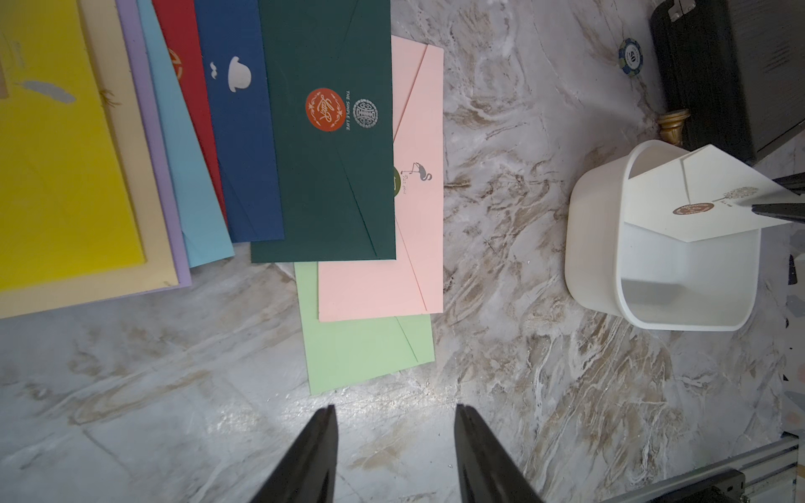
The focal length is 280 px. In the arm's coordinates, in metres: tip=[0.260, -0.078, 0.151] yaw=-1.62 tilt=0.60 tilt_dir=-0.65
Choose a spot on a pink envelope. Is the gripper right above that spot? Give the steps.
Pink envelope: pixel (364, 289)
Where the gripper would land: (334, 329)
Error right in the image ≈ 0.026 m
Error up in the image ≈ 0.029 m
Image right, in the arm's axes = (cos(yaw), sin(yaw)) = (cos(-1.62), sin(-1.62)) = (-0.049, -0.999)
Image up, in the arm's axes = (-sin(yaw), cos(yaw)) = (0.999, -0.049)
Move = error right * image right + error up * image up = 0.026 * (-0.049, -0.999) + 0.029 * (0.999, -0.049) = (0.028, -0.027) m
New position = tip + move = (0.260, -0.078) + (0.028, -0.027) = (0.288, -0.105) m
Distance to move = sqrt(0.028^2 + (-0.027)^2) = 0.039 m
Lined up (within 0.02 m)? 0.039 >= 0.02, so no
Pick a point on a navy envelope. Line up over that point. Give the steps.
Navy envelope: pixel (230, 32)
Where the gripper would land: (334, 329)
Error right in the image ≈ -0.072 m
Error up in the image ≈ 0.201 m
Image right, in the arm's axes = (cos(yaw), sin(yaw)) = (cos(-1.62), sin(-1.62)) = (-0.049, -0.999)
Image up, in the arm's axes = (-sin(yaw), cos(yaw)) = (0.999, -0.049)
Move = error right * image right + error up * image up = -0.072 * (-0.049, -0.999) + 0.201 * (0.999, -0.049) = (0.204, 0.062) m
New position = tip + move = (0.260, -0.078) + (0.204, 0.062) = (0.464, -0.016) m
Distance to move = sqrt(0.204^2 + 0.062^2) = 0.213 m
Already lined up (within 0.02 m)? 0.213 >= 0.02, so no
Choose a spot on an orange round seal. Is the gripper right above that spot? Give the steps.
Orange round seal: pixel (325, 109)
Where the gripper would land: (334, 329)
Error right in the image ≈ -0.008 m
Error up in the image ≈ 0.162 m
Image right, in the arm's axes = (cos(yaw), sin(yaw)) = (cos(-1.62), sin(-1.62)) = (-0.049, -0.999)
Image up, in the arm's axes = (-sin(yaw), cos(yaw)) = (0.999, -0.049)
Move = error right * image right + error up * image up = -0.008 * (-0.049, -0.999) + 0.162 * (0.999, -0.049) = (0.162, 0.000) m
New position = tip + move = (0.260, -0.078) + (0.162, 0.000) = (0.422, -0.078) m
Distance to move = sqrt(0.162^2 + 0.000^2) = 0.162 m
Lined up (within 0.02 m)? 0.162 >= 0.02, so no
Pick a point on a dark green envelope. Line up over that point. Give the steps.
Dark green envelope: pixel (325, 39)
Where the gripper would land: (334, 329)
Error right in the image ≈ -0.007 m
Error up in the image ≈ 0.213 m
Image right, in the arm's axes = (cos(yaw), sin(yaw)) = (cos(-1.62), sin(-1.62)) = (-0.049, -0.999)
Image up, in the arm's axes = (-sin(yaw), cos(yaw)) = (0.999, -0.049)
Move = error right * image right + error up * image up = -0.007 * (-0.049, -0.999) + 0.213 * (0.999, -0.049) = (0.213, -0.003) m
New position = tip + move = (0.260, -0.078) + (0.213, -0.003) = (0.473, -0.081) m
Distance to move = sqrt(0.213^2 + (-0.003)^2) = 0.213 m
Already lined up (within 0.02 m)? 0.213 >= 0.02, so no
